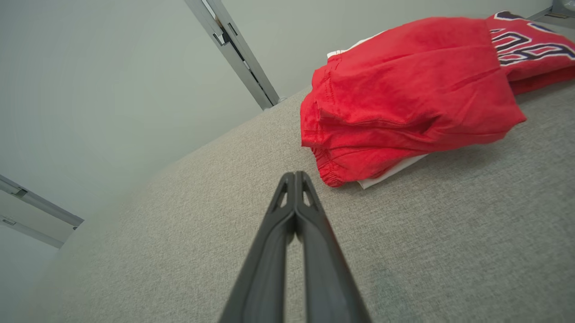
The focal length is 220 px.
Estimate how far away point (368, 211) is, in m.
0.187
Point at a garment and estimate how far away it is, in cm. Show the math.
Location: (410, 98)
Edge pixels: (301, 127), (500, 67)
Size in the image = √((500 - 301)² + (127 - 67)²) = 208 px
True size ≈ 15.0 cm
Distance = focal length · true size / size in the image = 220 · 15.0 / 208 = 15.9 cm
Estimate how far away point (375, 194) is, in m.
0.194
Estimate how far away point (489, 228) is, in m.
0.143
